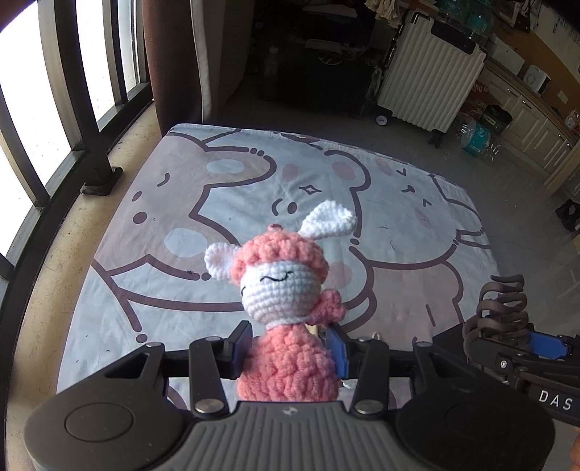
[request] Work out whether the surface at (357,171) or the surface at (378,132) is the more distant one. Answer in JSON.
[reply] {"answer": "surface at (378,132)"}
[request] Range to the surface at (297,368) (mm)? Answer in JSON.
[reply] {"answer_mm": 113}
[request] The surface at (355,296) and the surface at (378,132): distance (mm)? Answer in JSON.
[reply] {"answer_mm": 865}
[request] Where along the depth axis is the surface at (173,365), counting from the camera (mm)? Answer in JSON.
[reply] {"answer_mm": 89}
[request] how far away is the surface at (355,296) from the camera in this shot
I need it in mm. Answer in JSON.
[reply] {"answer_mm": 357}
